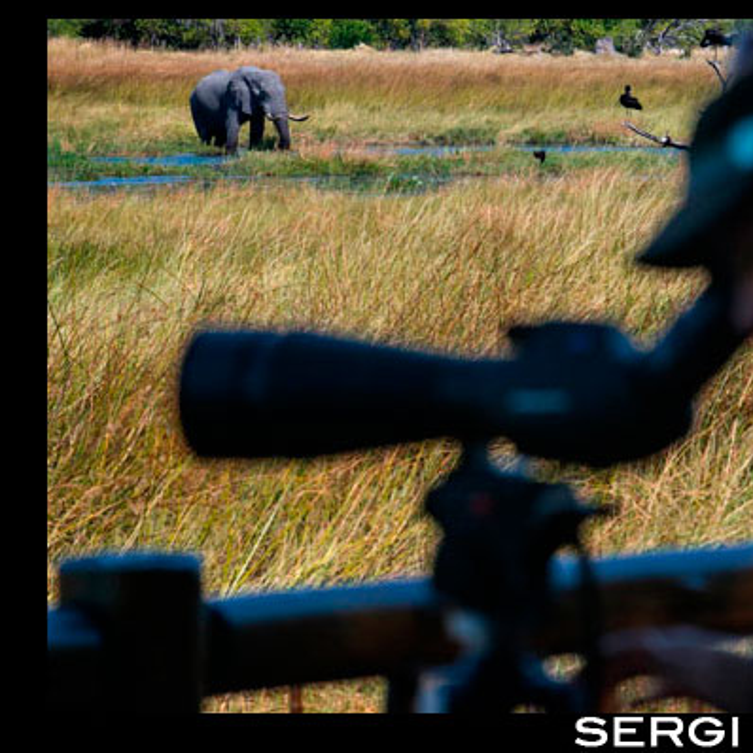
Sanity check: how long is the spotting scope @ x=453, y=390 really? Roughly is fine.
~0.4 metres.
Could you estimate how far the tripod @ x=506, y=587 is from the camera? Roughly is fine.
~1.6 metres.
